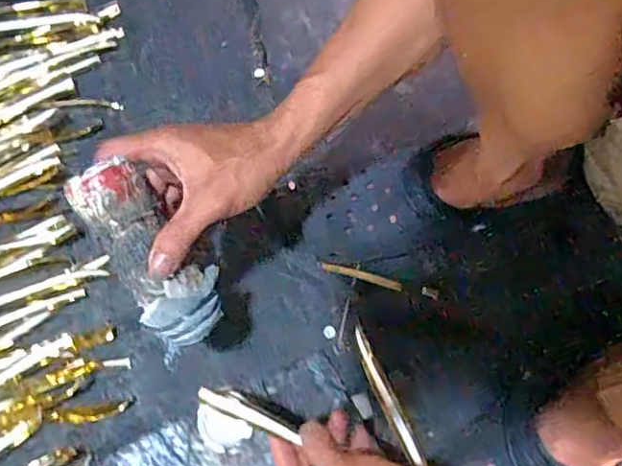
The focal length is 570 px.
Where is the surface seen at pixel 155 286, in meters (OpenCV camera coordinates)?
(-0.108, 0.037, 0.388)

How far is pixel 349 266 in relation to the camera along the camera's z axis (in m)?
0.579

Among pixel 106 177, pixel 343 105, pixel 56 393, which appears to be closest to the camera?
pixel 106 177

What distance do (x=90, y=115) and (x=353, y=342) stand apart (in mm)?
362

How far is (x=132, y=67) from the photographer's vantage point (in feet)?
2.040

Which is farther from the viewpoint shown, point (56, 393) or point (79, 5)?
point (79, 5)

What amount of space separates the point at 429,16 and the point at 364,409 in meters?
0.352

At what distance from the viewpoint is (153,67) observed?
2.055 ft

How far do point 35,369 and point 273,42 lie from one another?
16.99 inches

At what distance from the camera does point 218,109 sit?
63.3cm

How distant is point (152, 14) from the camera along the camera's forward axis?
25.55 inches

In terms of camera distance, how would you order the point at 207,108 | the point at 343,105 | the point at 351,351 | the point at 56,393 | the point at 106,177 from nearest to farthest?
the point at 106,177 → the point at 343,105 → the point at 56,393 → the point at 351,351 → the point at 207,108

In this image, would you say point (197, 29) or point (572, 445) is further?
point (197, 29)

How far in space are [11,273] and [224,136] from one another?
0.292m

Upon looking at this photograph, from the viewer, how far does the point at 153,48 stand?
63.4cm

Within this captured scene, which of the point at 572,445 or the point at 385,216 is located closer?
the point at 572,445

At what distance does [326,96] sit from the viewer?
398mm

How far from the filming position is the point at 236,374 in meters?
0.546

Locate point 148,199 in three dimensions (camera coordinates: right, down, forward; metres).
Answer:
(-0.112, -0.023, 0.384)

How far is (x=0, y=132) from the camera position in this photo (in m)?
0.561

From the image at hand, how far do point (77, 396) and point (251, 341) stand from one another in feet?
0.560

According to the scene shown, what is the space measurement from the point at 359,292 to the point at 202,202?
248 mm

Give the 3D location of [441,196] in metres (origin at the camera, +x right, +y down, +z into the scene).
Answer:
(0.120, -0.035, 0.548)
